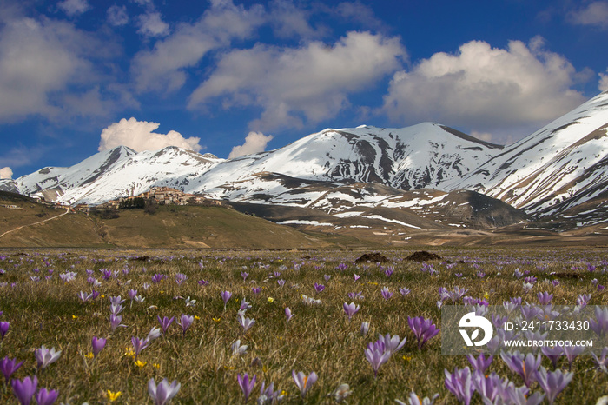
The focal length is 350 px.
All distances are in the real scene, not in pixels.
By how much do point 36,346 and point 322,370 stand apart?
9.79 feet

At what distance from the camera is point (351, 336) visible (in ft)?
12.5

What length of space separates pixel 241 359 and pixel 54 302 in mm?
4250

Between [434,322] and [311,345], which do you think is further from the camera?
[434,322]

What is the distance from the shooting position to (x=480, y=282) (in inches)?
332

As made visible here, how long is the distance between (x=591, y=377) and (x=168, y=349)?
146 inches

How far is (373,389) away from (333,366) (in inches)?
19.5

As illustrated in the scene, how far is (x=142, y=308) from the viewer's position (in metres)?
5.36

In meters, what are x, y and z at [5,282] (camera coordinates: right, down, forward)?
(-6.24, 1.68, 7.36)

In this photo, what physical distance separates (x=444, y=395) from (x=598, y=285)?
25.4 ft

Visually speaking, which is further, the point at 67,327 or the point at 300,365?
the point at 67,327

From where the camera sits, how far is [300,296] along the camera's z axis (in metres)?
6.39

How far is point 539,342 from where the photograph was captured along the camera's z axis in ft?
10.5

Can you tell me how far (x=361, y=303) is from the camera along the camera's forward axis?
5.89 m

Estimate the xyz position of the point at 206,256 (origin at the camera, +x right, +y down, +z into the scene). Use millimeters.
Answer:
(-6878, 3821, 24750)

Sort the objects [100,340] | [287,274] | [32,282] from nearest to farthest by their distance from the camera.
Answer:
[100,340]
[32,282]
[287,274]

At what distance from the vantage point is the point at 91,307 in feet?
17.5

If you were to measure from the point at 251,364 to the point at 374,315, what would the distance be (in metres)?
2.60

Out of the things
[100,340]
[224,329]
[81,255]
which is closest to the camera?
[100,340]

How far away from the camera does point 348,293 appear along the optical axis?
6680mm

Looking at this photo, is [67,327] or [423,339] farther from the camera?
[67,327]

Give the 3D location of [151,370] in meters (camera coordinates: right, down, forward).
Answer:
(-1.25, 1.38, 2.89)

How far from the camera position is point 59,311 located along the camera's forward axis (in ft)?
16.8
